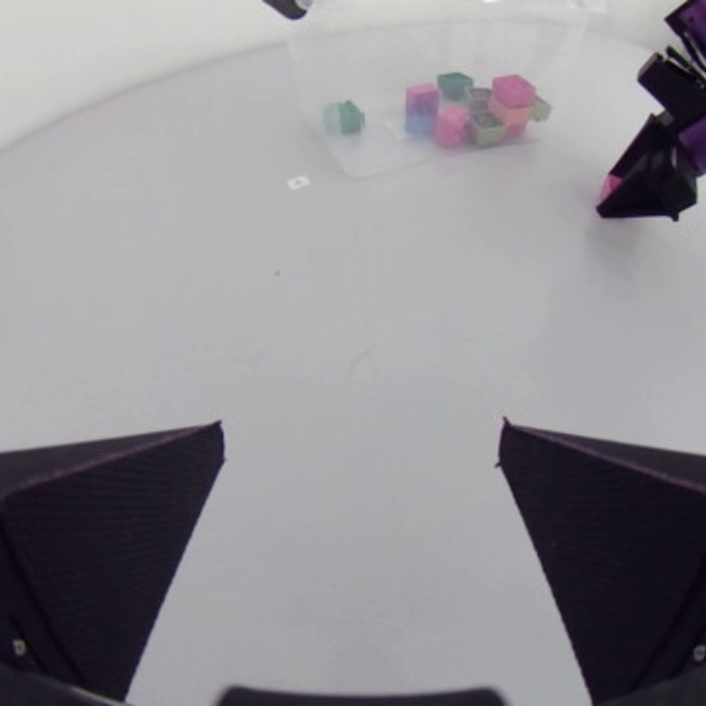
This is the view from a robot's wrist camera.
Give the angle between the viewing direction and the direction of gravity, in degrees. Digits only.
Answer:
31
